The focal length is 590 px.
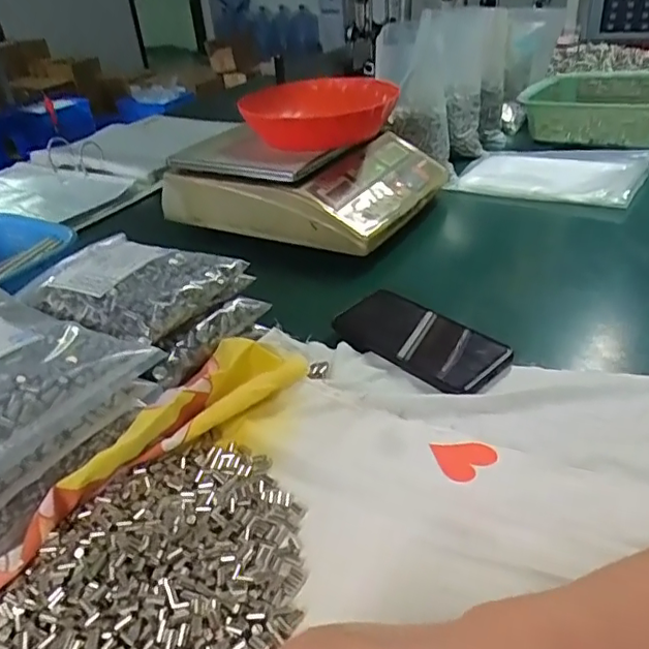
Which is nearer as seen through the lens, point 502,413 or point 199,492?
point 199,492

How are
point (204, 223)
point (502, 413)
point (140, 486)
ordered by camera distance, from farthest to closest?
1. point (204, 223)
2. point (502, 413)
3. point (140, 486)

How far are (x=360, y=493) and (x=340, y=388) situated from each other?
0.356 ft

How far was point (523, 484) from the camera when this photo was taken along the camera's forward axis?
16.10 inches

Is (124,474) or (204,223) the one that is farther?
(204,223)

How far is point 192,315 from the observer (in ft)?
1.650

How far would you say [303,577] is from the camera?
36.2 centimetres

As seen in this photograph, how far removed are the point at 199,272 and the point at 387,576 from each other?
0.969ft

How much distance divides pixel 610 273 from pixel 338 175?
341 mm

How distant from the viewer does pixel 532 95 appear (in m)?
1.006

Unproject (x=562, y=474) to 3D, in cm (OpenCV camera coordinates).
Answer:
(16.5, 10.4, 41.0)

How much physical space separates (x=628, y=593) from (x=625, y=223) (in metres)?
0.606

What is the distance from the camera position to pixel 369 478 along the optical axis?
419 millimetres

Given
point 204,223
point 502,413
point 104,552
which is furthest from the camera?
point 204,223

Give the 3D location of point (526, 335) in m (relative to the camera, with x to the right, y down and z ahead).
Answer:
(0.250, 0.013, 0.732)

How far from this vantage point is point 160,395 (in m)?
0.455

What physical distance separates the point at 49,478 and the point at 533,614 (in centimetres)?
31.0

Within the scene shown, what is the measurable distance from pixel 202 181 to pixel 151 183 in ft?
0.922

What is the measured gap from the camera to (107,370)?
41.4cm

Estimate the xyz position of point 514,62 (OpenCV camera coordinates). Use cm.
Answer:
(33.7, -46.5, 105.1)

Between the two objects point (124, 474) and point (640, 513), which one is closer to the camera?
point (640, 513)

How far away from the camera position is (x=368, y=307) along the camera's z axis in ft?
1.936

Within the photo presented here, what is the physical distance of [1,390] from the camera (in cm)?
37.2
